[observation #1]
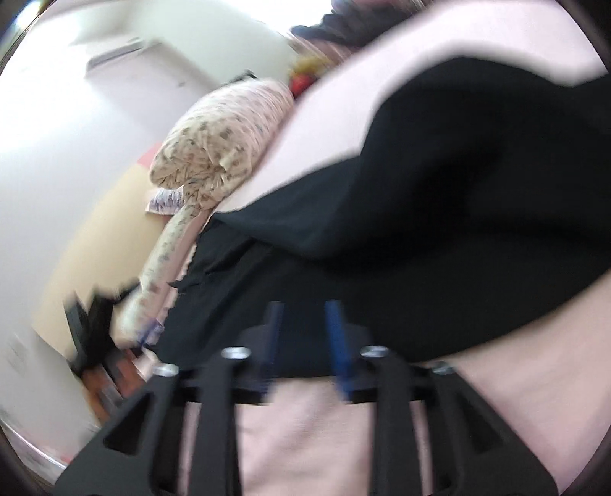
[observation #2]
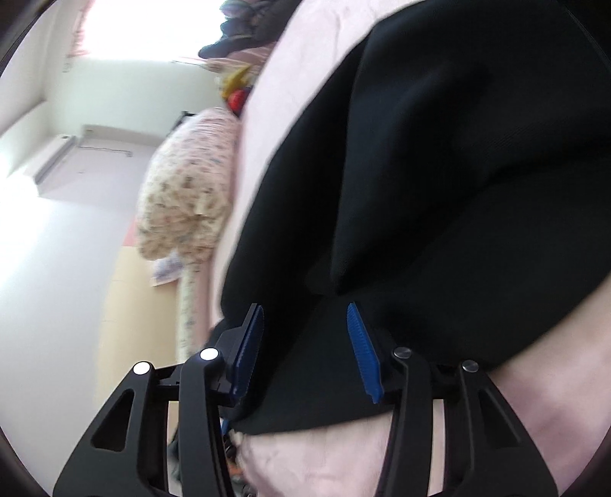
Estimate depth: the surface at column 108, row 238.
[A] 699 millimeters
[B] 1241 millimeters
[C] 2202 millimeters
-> [B]
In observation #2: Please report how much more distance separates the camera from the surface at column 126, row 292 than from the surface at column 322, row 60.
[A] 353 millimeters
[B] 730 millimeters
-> [B]
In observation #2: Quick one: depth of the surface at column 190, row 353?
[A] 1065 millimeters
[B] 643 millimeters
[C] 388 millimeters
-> [B]
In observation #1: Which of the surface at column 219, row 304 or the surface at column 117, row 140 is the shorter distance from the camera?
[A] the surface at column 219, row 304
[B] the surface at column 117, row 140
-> [A]
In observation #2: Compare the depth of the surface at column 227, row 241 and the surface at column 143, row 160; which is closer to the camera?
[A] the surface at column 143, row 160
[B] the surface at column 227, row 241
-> [B]
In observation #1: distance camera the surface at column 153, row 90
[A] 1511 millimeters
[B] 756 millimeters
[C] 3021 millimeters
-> [A]
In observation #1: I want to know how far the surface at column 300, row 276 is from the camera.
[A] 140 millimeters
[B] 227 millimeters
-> [B]
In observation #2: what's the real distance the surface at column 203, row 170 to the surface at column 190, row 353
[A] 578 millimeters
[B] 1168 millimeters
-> [A]
